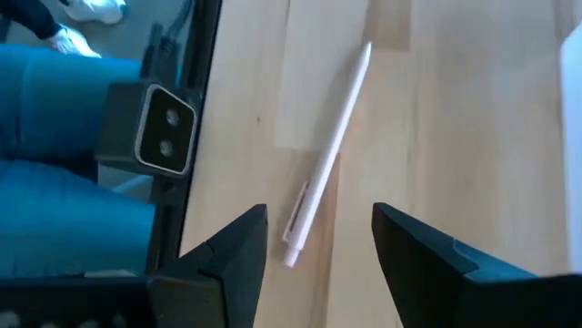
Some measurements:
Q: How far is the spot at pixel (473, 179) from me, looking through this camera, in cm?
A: Estimated at 16.6cm.
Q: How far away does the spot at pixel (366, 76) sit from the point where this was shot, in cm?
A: 18.7cm.
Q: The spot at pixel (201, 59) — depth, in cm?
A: Maybe 20.6cm.
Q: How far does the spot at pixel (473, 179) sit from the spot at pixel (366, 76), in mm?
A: Around 87mm.
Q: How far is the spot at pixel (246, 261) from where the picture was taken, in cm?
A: Depth: 7.5cm.
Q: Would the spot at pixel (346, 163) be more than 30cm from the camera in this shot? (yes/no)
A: No
